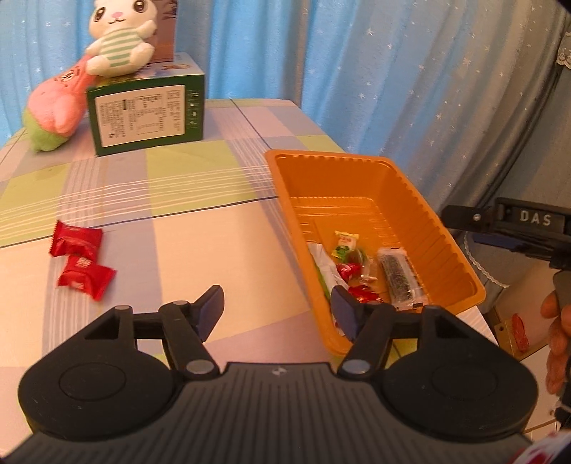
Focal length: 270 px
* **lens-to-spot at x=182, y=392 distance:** 4.9 centimeters
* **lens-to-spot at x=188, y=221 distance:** 32.3 centimeters
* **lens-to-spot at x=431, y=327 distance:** 7.3 centimeters
